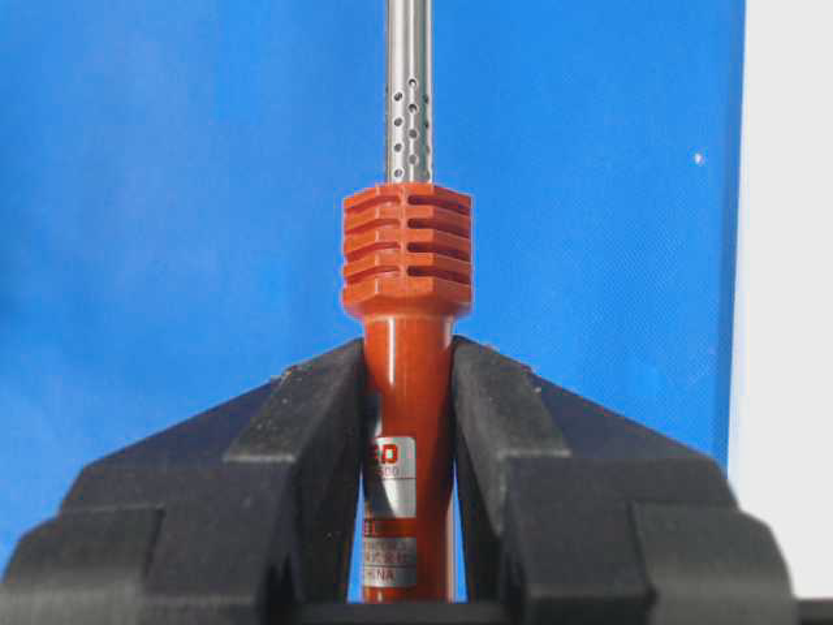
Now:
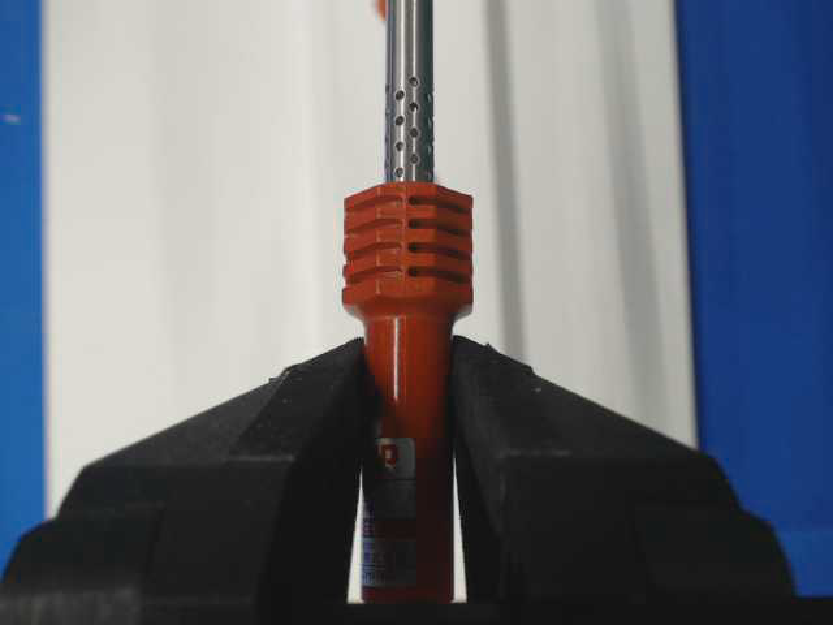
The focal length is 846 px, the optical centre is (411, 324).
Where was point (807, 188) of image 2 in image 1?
out of view
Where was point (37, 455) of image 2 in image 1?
hidden
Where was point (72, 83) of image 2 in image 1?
[758, 119]
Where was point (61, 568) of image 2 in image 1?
on the gripper
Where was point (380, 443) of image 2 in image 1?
moved
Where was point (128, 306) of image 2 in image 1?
[798, 349]
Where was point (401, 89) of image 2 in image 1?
moved
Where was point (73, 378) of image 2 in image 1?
[738, 417]
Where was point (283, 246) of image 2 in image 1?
out of view
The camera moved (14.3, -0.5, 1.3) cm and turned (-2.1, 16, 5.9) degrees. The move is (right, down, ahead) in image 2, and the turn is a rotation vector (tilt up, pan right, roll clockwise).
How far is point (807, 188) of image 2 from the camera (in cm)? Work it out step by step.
Match in image 1: out of view, so can't triangulate
Depth by eye ≈ 32.8 cm
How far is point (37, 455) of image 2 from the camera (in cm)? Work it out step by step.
Match in image 1: hidden, so can't triangulate
Depth by eye ≈ 28.0 cm
